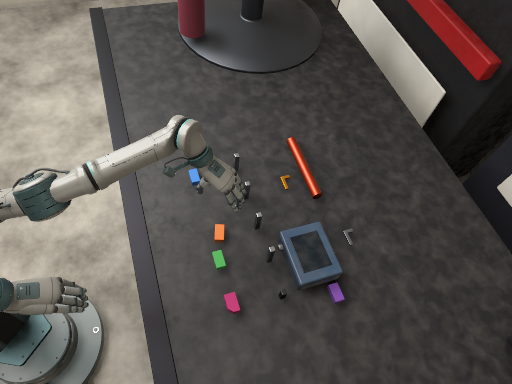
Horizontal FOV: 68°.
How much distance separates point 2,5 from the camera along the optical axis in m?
2.938

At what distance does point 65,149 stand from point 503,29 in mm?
2351

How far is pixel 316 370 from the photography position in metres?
1.041

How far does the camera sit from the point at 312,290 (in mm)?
1161

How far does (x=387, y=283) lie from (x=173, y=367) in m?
0.683

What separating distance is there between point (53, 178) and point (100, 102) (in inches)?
75.53

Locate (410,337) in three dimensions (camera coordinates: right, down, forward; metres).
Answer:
(0.452, 0.426, 1.114)

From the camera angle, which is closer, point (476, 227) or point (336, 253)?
point (336, 253)

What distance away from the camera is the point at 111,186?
2206mm

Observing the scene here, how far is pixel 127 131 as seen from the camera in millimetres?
1419

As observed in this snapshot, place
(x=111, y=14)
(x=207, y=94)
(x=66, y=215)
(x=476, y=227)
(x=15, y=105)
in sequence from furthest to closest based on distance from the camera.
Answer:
(x=15, y=105) → (x=66, y=215) → (x=111, y=14) → (x=207, y=94) → (x=476, y=227)

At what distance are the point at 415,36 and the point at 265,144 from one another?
1.249 meters

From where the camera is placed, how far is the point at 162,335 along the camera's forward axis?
3.430 feet

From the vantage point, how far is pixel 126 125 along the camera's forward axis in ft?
4.704

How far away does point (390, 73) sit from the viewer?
2226 millimetres

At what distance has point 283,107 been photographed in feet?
5.134

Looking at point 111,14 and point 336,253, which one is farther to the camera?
point 111,14

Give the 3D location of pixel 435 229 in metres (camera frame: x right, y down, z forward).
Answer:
(0.623, 0.130, 1.321)

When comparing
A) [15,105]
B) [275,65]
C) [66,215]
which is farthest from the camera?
[15,105]

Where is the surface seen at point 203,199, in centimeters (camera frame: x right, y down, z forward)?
(-17.9, 2.6, 129.4)

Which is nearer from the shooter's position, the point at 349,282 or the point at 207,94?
the point at 349,282

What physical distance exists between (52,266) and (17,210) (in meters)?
1.260

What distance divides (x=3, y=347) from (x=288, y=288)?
4.108 feet
